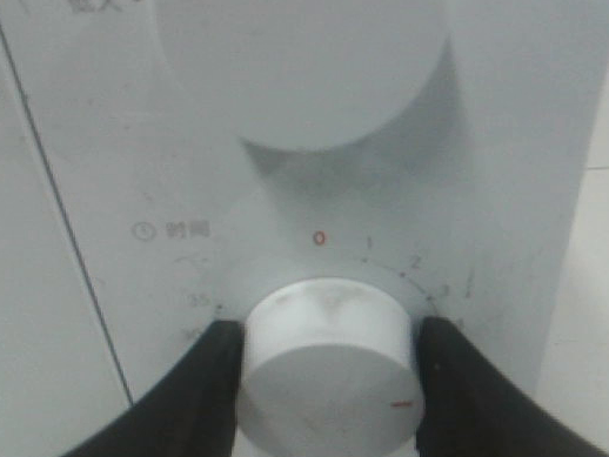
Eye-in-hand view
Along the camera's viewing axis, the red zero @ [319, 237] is 11.1 cm out.
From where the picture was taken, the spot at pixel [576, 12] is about 8.6 cm away.
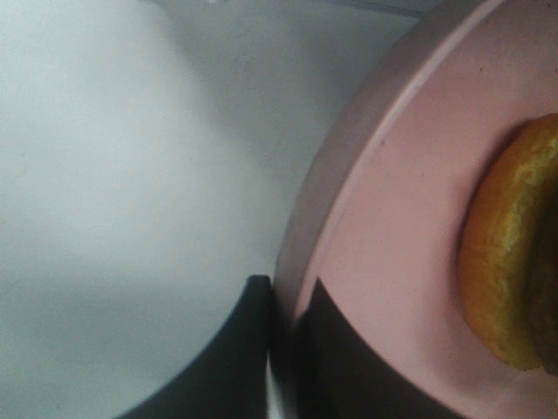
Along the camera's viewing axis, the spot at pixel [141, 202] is 21.5 cm out.
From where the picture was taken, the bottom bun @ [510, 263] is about 12.9 cm away.
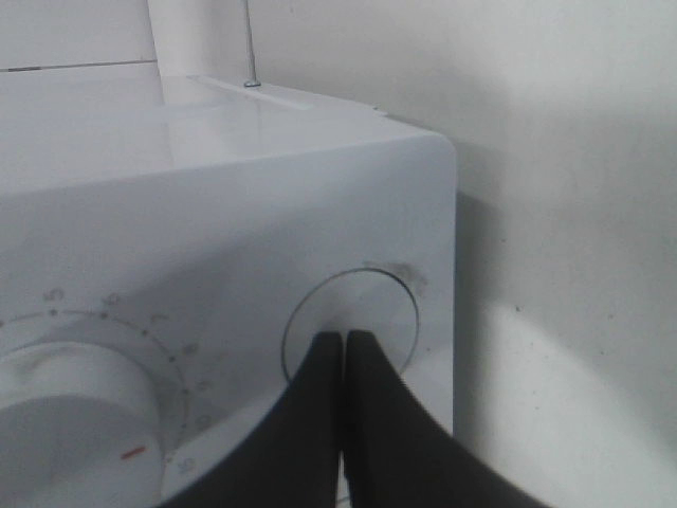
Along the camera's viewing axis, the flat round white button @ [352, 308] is 12.5 cm out.
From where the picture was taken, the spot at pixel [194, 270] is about 10.7 cm away.
